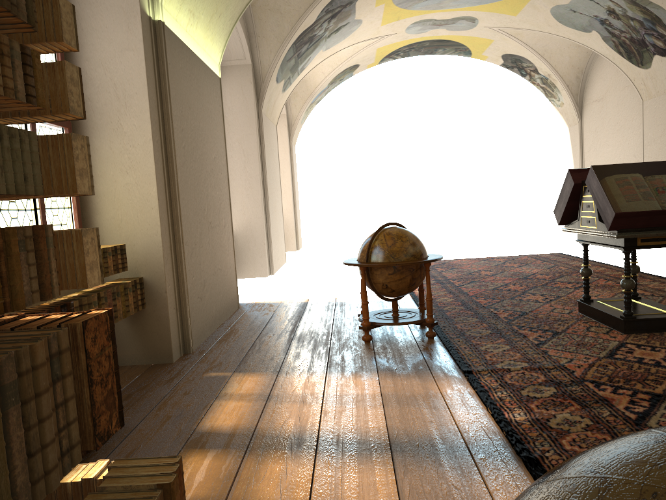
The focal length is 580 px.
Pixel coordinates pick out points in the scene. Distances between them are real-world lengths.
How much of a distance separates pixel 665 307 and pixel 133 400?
621 cm

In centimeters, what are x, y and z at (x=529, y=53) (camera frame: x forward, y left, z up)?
(2079, -707, 751)

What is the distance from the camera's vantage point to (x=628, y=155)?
60.9 ft

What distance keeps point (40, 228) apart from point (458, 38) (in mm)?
21210

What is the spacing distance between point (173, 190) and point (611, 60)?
15819 mm

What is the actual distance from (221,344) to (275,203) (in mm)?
9199

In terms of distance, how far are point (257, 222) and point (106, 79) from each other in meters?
8.10

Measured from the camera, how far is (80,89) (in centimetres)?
260

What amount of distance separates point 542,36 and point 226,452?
1964cm

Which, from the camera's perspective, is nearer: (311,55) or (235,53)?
(235,53)

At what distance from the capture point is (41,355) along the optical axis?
7.13 ft

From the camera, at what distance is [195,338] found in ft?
24.2

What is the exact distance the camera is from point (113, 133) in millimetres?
6474

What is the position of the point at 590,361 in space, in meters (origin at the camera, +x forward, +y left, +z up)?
(5.64, -2.52, -0.98)

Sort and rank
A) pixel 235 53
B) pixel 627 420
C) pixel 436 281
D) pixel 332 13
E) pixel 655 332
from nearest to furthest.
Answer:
pixel 627 420 < pixel 655 332 < pixel 436 281 < pixel 235 53 < pixel 332 13

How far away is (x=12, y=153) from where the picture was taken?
2171 mm

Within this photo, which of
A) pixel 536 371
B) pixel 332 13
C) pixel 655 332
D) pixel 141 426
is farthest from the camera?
pixel 332 13

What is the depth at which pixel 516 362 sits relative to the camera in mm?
5792

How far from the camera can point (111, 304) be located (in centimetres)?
571

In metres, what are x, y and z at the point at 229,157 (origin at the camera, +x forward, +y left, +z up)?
(14.28, 2.55, 2.56)

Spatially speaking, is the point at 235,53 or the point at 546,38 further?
the point at 546,38

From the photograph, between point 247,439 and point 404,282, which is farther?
point 404,282

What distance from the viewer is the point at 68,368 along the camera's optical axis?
7.88 ft
